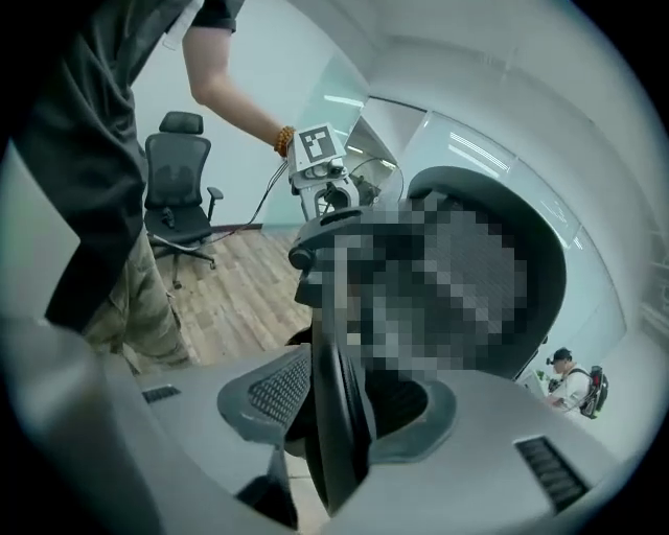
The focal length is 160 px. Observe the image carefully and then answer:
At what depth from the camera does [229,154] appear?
117.3 cm

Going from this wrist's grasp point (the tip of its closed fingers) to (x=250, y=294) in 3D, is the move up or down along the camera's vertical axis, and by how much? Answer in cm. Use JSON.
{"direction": "down", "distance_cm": 18.3}

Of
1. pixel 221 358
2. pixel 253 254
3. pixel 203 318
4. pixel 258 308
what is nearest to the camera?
pixel 221 358

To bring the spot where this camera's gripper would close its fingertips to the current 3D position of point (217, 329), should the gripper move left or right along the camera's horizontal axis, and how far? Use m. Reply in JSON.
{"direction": "left", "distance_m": 0.783}

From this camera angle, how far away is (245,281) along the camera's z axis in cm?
128.1

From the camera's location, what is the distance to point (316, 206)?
0.278m

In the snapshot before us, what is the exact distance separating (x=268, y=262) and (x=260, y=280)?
282mm

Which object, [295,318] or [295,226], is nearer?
[295,318]

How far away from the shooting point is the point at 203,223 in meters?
0.957

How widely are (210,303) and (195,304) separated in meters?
0.109

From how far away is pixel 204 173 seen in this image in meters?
1.122

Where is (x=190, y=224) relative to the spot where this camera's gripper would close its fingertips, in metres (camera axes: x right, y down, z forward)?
(-1.040, -0.356, 0.775)

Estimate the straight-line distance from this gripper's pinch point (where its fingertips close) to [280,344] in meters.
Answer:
1.107

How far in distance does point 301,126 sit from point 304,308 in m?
2.130

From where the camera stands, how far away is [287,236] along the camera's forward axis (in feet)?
7.202

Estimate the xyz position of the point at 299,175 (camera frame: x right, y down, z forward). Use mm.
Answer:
(-67, -167, 262)

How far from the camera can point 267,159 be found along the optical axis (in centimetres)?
144.6

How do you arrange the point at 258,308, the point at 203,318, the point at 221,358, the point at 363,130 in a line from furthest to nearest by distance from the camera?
the point at 363,130, the point at 258,308, the point at 203,318, the point at 221,358

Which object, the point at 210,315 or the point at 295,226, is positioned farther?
the point at 295,226

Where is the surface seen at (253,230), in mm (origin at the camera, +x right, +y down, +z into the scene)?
(-1090, -472, 1925)

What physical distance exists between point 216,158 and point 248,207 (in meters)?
0.647

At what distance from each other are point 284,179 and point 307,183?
177.6 cm

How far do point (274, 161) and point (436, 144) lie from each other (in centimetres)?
184.3

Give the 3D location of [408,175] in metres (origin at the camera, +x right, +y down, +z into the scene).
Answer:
(0.863, -1.087, 1.635)

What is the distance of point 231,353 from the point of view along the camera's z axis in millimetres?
807

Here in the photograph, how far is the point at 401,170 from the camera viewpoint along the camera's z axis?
1.661 metres

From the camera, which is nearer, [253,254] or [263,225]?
[253,254]
